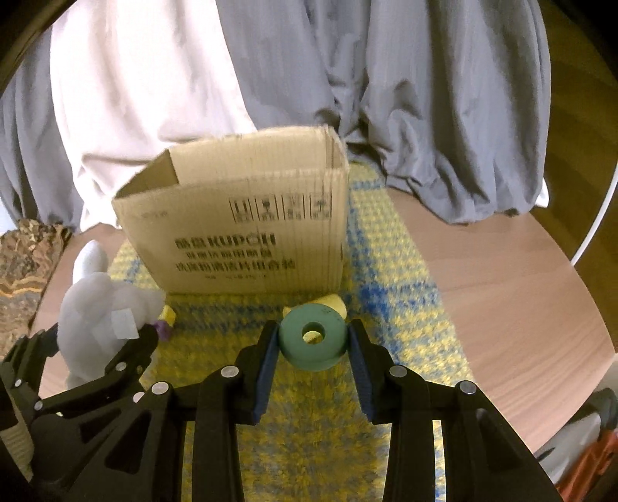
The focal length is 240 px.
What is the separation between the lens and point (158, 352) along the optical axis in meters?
0.22

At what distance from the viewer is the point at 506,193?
1.189 ft

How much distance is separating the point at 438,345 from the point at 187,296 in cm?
30.5

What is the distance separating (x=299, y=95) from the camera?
0.36 metres

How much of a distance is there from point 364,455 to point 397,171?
47.8 centimetres

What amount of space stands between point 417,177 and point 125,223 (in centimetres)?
46.9

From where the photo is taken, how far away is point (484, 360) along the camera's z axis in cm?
20.5

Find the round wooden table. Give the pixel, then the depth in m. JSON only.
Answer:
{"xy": [501, 278], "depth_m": 0.284}

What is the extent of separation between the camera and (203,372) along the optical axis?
0.21 m

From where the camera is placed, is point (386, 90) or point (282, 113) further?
point (282, 113)

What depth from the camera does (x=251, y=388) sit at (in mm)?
70

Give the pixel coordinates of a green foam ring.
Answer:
(311, 336)

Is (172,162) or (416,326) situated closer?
(416,326)

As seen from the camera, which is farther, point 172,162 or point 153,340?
point 172,162

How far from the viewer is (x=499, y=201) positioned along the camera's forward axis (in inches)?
14.85

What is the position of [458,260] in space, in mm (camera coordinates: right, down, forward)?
(220, -8, 313)

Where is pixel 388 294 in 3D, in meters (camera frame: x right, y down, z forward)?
(0.089, 0.035, 0.270)

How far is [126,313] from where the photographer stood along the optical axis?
100 mm

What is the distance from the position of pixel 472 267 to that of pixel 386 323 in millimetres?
182
